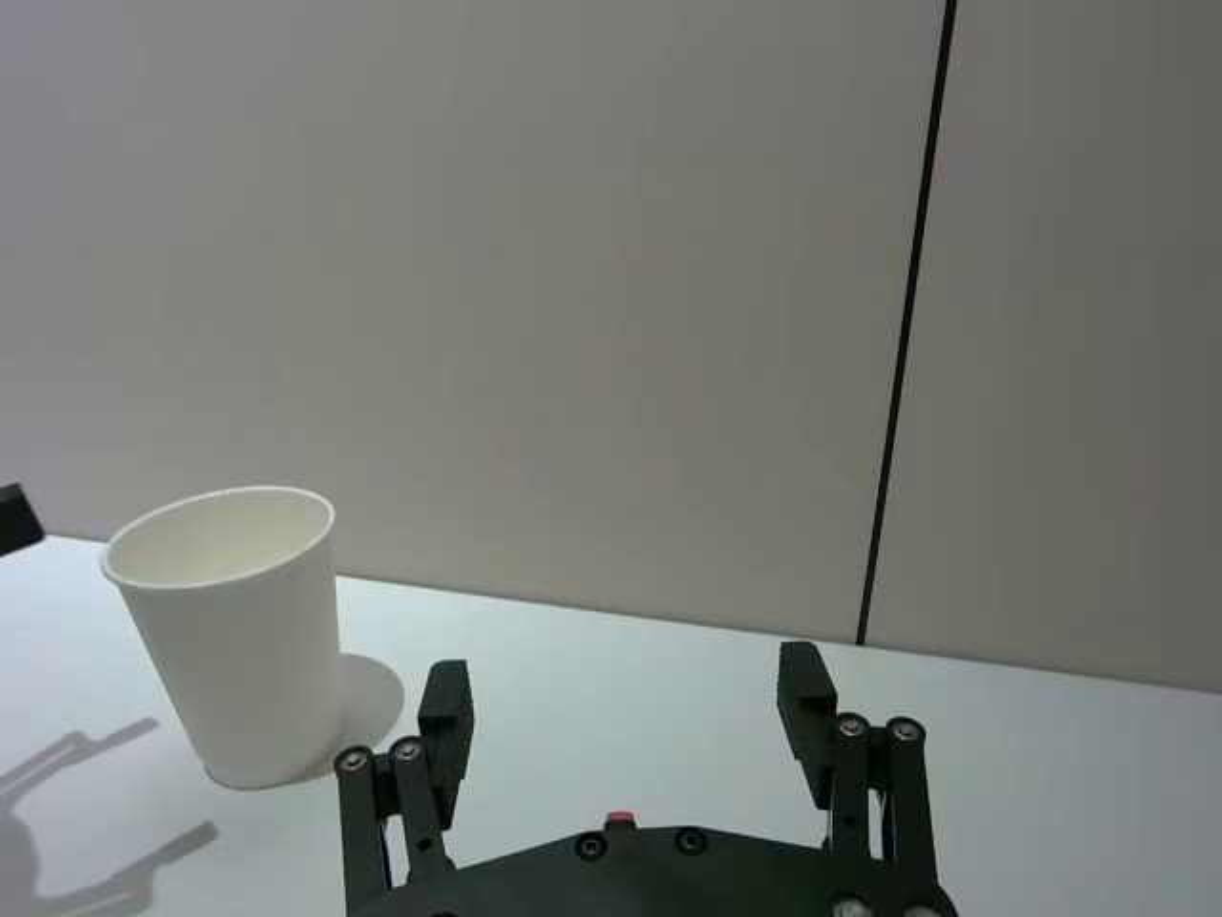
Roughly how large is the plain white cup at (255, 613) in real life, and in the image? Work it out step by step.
True size ≈ 13.0 cm
Endpoints: (196, 498), (327, 753)
Apparent size = sqrt((327 - 196)^2 + (753 - 498)^2) = 287 px
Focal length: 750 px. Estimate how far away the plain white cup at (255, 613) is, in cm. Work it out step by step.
Distance from the camera = focal length * true size / apparent size = 750 * 13.0 / 287 = 34.0 cm
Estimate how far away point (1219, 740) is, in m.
0.350
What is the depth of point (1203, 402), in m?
0.323
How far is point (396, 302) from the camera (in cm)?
40.4
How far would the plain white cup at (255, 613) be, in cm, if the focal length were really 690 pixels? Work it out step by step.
Distance from the camera = focal length * true size / apparent size = 690 * 13.0 / 287 = 31.3 cm
